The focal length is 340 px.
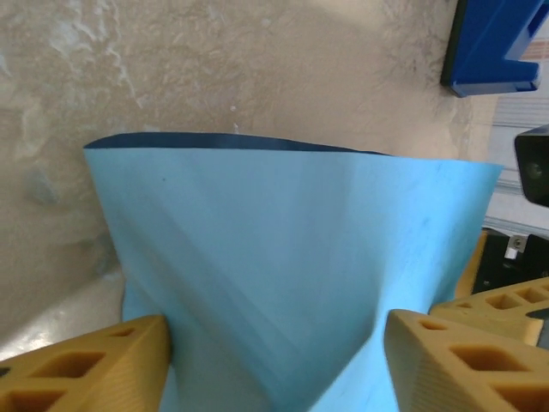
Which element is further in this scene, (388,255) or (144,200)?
(388,255)

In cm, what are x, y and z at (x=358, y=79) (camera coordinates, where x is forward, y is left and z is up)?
(19.4, -5.1, 7.3)

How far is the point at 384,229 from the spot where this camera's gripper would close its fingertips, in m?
0.043

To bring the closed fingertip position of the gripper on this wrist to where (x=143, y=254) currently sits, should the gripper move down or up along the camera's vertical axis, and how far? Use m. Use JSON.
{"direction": "up", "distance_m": 0.021}

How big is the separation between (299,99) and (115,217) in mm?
104

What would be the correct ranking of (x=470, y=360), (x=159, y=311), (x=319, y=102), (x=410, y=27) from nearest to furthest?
(x=470, y=360)
(x=159, y=311)
(x=319, y=102)
(x=410, y=27)

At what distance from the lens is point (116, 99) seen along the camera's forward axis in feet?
0.317

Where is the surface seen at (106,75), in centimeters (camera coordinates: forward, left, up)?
(9.3, 4.6, 3.6)

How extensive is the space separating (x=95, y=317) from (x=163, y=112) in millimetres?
70

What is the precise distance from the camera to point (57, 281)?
9.6 centimetres

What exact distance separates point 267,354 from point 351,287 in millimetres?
30

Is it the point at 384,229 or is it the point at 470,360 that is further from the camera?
the point at 384,229

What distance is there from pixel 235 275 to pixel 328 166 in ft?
0.114

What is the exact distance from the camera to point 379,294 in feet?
0.345

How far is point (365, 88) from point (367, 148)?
0.039 metres

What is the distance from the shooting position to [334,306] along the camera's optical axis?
9.3cm

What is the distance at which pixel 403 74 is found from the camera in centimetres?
23.8

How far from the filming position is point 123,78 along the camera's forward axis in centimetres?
9.7

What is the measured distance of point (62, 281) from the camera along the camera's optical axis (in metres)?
0.097

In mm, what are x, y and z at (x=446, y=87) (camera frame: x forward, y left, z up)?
(304, -161, 107)

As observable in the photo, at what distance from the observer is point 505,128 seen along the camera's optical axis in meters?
0.570

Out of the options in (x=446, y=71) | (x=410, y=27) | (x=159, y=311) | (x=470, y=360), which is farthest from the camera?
(x=446, y=71)

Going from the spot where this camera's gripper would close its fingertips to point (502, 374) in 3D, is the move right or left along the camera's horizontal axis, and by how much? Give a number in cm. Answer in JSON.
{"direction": "right", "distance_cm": 4.0}

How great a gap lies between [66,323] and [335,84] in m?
0.159

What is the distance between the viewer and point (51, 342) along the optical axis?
3.88 inches

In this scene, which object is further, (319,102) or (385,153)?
(385,153)

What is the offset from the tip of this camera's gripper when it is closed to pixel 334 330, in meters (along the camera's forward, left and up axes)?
(0.000, -0.017, -0.002)
